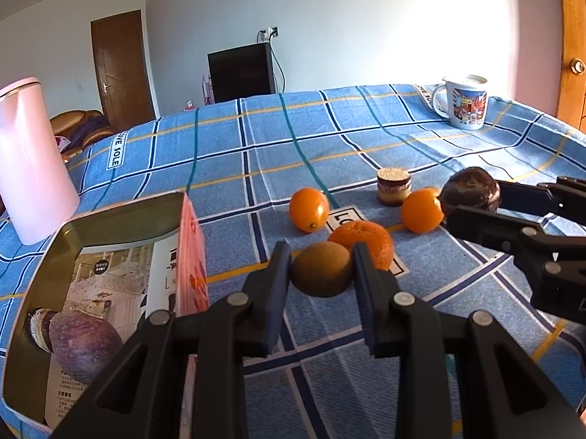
Operator: The blue checked cloth located at (241, 158) is fixed in place; which horizontal direction should the printed mug be shifted to reach it?
Robot: left
Operator: In terms of distance from the camera, is the small brown fruit located at (322, 270) closer or farther than the blue checked cloth located at (241, 158)?
Robot: closer
Operator: Measured from the camera, is the small round cake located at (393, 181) farther or closer than the small brown fruit located at (322, 270)?
Robot: farther
Operator: Can you tell me if the small round cake is right or left of the blue checked cloth located at (241, 158) in this shot?
Robot: right
